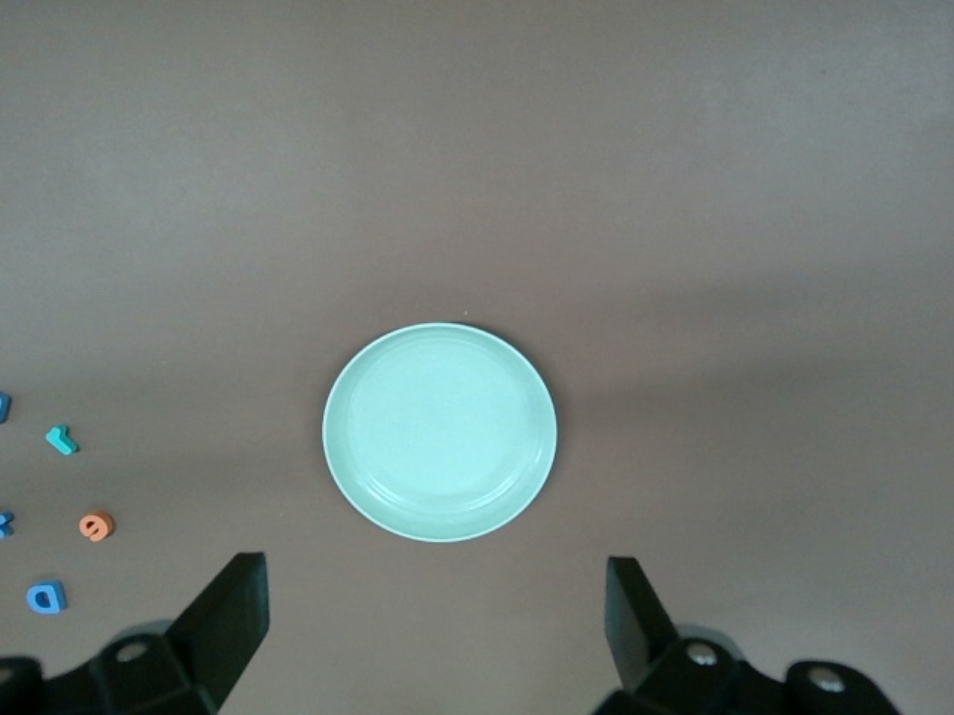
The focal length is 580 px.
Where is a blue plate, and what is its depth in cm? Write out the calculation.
Location: (438, 431)
Opposite edges: (324, 432), (556, 432)
Size in the image = 556 - 324 = 232 px
Real size: about 19.6 cm
Depth = focal length * real size / size in the image = 580 * 19.6 / 232 = 49.0 cm
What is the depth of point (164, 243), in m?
0.471
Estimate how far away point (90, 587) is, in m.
0.551
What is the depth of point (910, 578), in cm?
54.4
